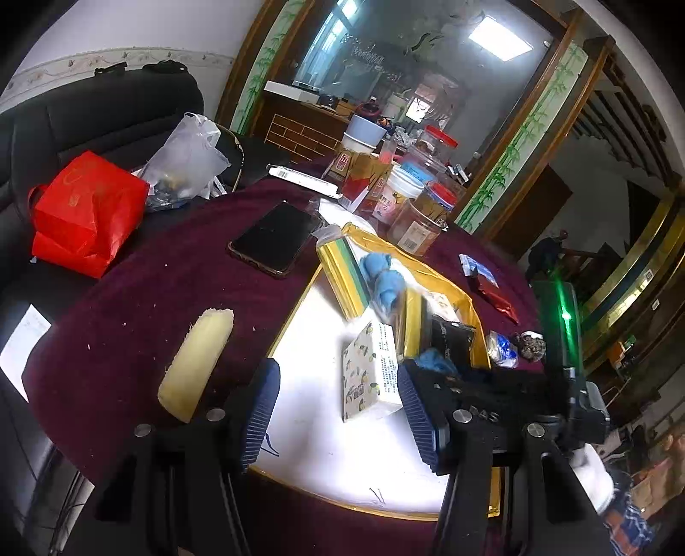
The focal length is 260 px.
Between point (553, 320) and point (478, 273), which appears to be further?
point (478, 273)

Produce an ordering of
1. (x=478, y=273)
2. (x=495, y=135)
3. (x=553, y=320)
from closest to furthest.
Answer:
(x=553, y=320)
(x=478, y=273)
(x=495, y=135)

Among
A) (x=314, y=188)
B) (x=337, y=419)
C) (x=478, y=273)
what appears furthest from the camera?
(x=478, y=273)

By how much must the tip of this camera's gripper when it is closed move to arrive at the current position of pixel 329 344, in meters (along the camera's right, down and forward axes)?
(-0.008, 0.012, 0.118)

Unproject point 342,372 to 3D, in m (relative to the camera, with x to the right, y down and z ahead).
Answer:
(0.004, 0.070, 0.232)

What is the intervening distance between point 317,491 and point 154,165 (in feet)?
3.159

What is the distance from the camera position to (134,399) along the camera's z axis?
0.428 ft

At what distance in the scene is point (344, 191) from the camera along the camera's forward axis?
47.1 centimetres

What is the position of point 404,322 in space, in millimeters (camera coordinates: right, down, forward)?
(71, 30, 275)

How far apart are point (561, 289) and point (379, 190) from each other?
0.400 m

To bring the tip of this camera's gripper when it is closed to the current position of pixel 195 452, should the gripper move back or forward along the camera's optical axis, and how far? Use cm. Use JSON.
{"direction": "back", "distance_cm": 7.3}

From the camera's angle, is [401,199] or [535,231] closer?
[401,199]

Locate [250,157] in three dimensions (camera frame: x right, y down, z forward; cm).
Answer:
(-40.1, -62.5, 103.3)

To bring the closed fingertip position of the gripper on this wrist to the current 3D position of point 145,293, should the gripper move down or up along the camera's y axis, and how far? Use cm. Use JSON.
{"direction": "up", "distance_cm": 3.6}

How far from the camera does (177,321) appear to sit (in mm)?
189

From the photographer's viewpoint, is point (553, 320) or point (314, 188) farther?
point (314, 188)

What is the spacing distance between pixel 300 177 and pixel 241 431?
47.1 centimetres

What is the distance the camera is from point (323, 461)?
0.549 ft

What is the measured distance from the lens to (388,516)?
0.479ft

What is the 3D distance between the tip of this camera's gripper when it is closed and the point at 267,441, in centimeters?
9.0

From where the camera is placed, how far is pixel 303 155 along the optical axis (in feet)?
4.127

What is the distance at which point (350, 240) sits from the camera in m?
0.366

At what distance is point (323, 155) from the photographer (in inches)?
48.62

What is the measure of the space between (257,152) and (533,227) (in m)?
4.955

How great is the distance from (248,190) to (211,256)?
17.0 centimetres

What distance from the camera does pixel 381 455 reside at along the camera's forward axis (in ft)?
0.617

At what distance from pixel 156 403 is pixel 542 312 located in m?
0.263
